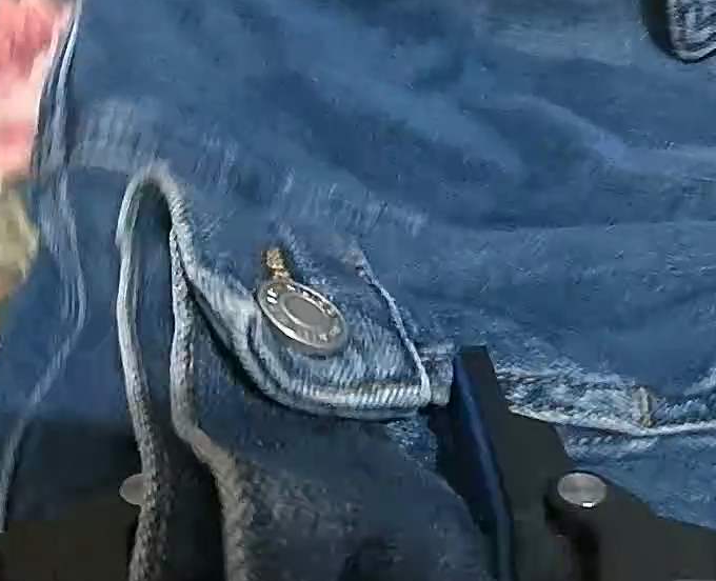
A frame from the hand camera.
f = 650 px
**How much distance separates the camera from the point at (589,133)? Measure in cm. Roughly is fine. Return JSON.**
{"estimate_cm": 16}

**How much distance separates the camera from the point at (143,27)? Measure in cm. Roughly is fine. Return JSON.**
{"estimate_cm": 13}

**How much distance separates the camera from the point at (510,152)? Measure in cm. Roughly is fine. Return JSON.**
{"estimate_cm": 16}

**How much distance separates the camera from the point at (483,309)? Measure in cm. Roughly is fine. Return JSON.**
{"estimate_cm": 14}

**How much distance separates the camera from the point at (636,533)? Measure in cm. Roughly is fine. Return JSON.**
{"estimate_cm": 7}

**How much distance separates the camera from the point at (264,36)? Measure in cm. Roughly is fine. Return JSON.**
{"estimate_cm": 14}

